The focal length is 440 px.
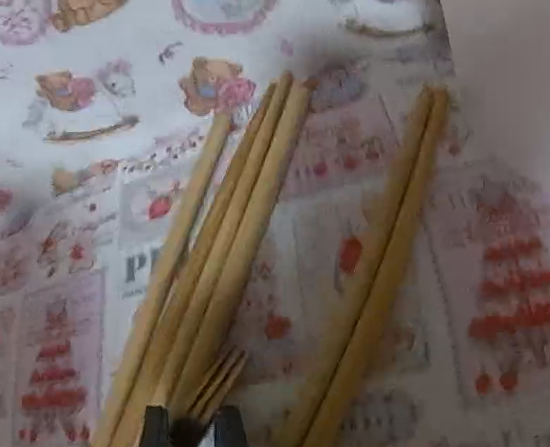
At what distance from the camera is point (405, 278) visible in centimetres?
12.4

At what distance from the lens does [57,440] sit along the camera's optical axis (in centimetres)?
13.6

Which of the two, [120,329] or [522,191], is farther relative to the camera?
[120,329]

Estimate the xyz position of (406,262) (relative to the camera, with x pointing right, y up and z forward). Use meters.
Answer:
(0.039, -0.010, 0.125)

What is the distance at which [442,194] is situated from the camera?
132 millimetres

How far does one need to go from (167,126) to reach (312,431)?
13.7 centimetres

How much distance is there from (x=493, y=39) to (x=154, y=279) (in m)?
0.132

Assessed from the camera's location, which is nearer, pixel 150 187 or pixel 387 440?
pixel 387 440

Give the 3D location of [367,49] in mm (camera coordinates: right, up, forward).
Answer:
(40, 72, 165)

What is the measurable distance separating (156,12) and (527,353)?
15.5 centimetres

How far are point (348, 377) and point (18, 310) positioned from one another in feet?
0.509

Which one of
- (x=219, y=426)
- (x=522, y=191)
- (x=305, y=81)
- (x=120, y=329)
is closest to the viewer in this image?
(x=219, y=426)

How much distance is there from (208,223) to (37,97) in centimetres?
8.6

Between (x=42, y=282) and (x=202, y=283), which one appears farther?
(x=42, y=282)

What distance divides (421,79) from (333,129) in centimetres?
4.2

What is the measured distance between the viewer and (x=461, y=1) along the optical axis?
9.7cm

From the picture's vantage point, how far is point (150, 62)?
152mm

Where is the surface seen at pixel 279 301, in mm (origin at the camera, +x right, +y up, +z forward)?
(2, -24, 134)

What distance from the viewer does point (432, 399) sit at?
10.5 centimetres

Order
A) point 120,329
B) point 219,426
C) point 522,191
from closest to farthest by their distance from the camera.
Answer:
1. point 219,426
2. point 522,191
3. point 120,329

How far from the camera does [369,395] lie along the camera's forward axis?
0.111 meters

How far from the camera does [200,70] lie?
0.527 feet

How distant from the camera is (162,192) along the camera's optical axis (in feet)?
0.569
